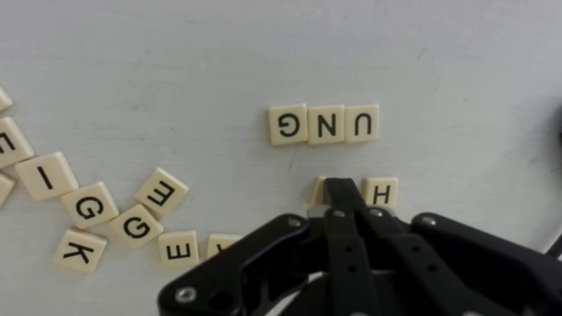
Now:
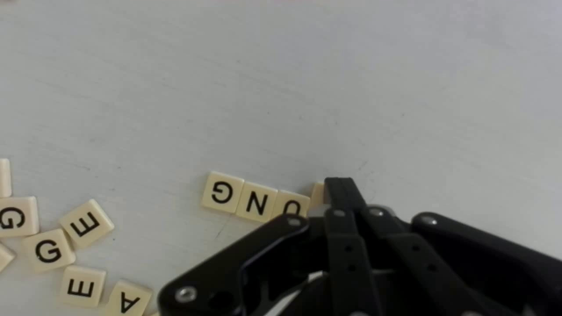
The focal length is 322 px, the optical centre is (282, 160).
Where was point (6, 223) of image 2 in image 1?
[86, 213]
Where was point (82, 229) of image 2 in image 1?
[160, 198]
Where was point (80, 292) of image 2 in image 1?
[179, 255]
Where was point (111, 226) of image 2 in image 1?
[186, 188]
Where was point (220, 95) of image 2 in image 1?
[252, 16]
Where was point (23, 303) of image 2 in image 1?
[132, 277]
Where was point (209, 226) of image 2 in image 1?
[279, 161]
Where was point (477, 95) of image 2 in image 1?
out of view
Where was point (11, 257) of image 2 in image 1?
[104, 242]
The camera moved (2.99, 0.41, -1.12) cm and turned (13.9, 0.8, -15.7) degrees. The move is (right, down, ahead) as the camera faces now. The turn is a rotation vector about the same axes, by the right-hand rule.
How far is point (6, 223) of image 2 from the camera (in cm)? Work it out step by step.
In image 1: (86, 213)
Lens distortion: small
With the camera's turn undone = (86, 213) rotated by (-13.9, -0.8, 15.7) degrees = (51, 237)
Disparity in x = 51 - 6 = 45 px
Pixels from centre = 51 - 282 = -231 px
Depth = (focal length * move right - pixels from centre * move ahead) / disparity = (322 * 2.99 - (-231) * (-1.12)) / 45 = (962.78 - 258.72) / 45 = 704.06 / 45 = 15.6 cm
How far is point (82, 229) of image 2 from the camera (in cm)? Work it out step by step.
In image 1: (160, 198)
Lens distortion: small
With the camera's turn undone = (160, 198) rotated by (-13.9, -0.8, 15.7) degrees = (132, 243)
Disparity in x = 132 - 82 = 50 px
Pixels from centre = 132 - 282 = -150 px
Depth = (focal length * move right - pixels from centre * move ahead) / disparity = (322 * 2.99 - (-150) * (-1.12)) / 50 = (962.78 - 168) / 50 = 794.78 / 50 = 15.9 cm
